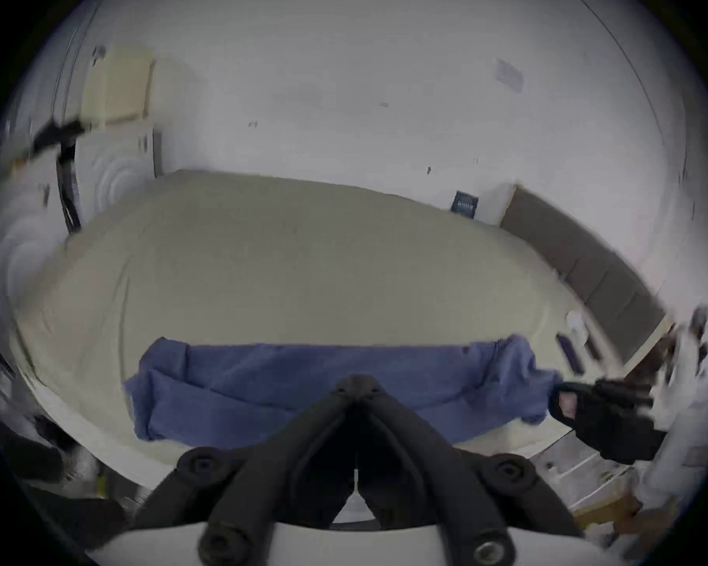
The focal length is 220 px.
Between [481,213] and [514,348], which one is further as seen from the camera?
[481,213]

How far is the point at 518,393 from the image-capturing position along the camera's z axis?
24.7 cm

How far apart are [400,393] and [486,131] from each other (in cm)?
142.5

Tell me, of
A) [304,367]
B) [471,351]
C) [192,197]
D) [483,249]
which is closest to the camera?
[304,367]

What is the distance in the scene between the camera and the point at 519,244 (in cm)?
94.1

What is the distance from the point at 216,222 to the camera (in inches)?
20.04

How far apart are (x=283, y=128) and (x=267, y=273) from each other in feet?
3.106

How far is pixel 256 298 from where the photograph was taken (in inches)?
13.56

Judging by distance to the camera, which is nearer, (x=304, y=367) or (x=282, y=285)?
(x=304, y=367)

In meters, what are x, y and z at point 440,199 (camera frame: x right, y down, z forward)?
(0.518, -0.507, 1.217)

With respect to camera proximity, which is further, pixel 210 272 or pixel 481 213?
pixel 481 213

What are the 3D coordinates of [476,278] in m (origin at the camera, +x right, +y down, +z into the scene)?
(0.349, -0.012, 0.571)

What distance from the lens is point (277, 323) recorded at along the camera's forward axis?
317 millimetres

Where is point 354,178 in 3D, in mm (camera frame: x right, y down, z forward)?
(-1, -562, 1114)

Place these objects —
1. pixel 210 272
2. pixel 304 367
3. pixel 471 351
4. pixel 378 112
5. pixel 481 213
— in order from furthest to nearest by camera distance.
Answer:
pixel 481 213 → pixel 378 112 → pixel 210 272 → pixel 471 351 → pixel 304 367

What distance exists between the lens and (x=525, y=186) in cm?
114.3

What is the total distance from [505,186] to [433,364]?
1.442 meters

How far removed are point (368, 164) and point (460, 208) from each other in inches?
25.30

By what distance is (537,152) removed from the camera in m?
0.982

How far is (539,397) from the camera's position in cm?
23.6

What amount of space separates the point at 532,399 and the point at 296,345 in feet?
1.218

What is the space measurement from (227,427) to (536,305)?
803 millimetres

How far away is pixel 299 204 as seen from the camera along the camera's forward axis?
0.716m
